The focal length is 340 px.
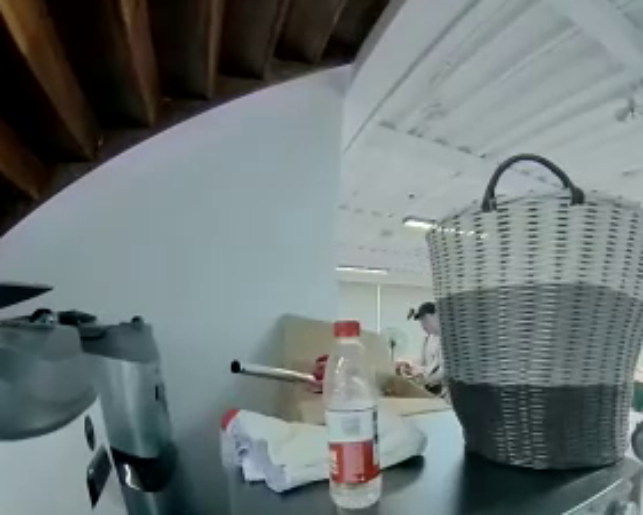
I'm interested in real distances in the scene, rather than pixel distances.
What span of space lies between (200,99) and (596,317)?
172.3cm

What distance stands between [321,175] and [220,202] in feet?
1.667

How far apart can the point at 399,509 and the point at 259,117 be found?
5.726 feet

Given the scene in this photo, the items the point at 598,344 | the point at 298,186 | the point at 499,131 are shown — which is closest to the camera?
the point at 598,344

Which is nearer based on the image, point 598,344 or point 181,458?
point 598,344

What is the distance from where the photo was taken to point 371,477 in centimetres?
34.7

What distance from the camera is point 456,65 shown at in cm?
186.7

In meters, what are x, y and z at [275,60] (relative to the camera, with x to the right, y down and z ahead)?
(-0.251, -0.950, 1.711)

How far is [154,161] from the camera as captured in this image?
5.121 feet

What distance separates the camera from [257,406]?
1.532 meters

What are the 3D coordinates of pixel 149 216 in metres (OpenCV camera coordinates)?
(-0.729, -0.194, 1.530)

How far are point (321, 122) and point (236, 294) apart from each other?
0.960 metres

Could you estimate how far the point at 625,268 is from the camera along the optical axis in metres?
0.374

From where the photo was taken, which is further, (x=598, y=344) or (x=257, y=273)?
(x=257, y=273)

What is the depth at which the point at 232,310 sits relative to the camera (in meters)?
1.581

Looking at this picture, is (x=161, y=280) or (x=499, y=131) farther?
(x=499, y=131)

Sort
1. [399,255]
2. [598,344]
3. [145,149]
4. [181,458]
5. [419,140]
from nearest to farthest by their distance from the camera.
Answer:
[598,344]
[181,458]
[145,149]
[419,140]
[399,255]

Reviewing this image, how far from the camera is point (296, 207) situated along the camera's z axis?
5.755 feet

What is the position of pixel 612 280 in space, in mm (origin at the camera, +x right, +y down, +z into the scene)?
(398, 9, 376)

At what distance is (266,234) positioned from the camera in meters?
1.687

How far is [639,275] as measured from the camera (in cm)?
37.7

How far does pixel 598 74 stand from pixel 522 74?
1.445ft

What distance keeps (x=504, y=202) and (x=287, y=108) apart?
1.548 m
